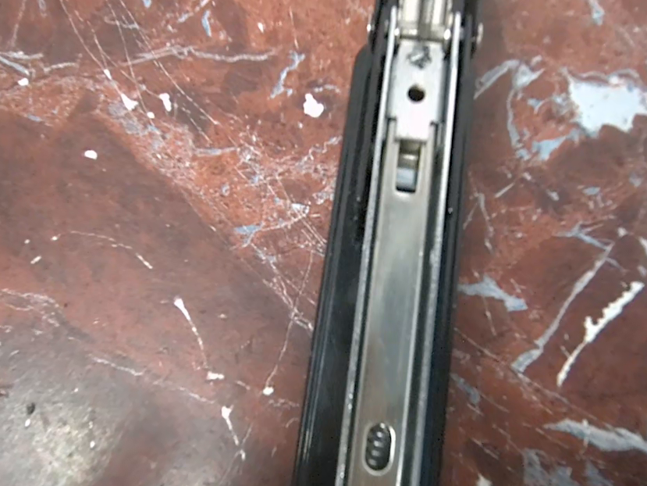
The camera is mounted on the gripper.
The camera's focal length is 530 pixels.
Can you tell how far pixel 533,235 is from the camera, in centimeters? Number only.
13.9
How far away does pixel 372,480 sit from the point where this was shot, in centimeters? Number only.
10.6
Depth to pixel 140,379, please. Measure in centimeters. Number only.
14.0
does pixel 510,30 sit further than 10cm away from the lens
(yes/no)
yes
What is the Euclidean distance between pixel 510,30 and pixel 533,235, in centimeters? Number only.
5.4
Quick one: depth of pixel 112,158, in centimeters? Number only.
15.1
